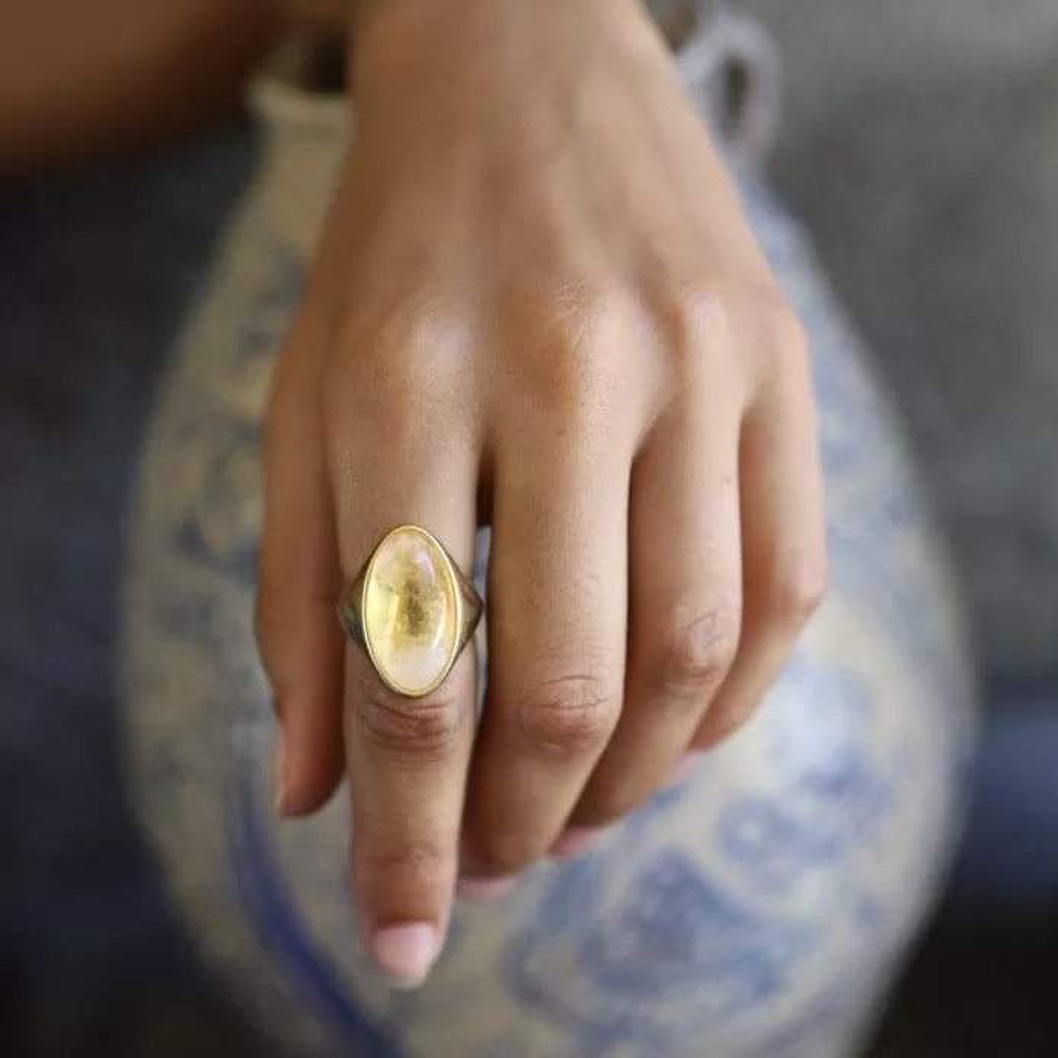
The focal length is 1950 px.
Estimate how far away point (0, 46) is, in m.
0.393
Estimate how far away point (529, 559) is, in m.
0.291
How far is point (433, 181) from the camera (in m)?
0.314
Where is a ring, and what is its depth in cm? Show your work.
Pixel: (410, 611)
Edge pixels: (404, 525), (416, 697)
Size in pixels = √((416 - 404)² + (697 - 525)²) = 172 px
True size ≈ 2.5 cm
Depth = focal length · true size / size in pixels = 1950 · 2.5 / 172 = 28.3 cm
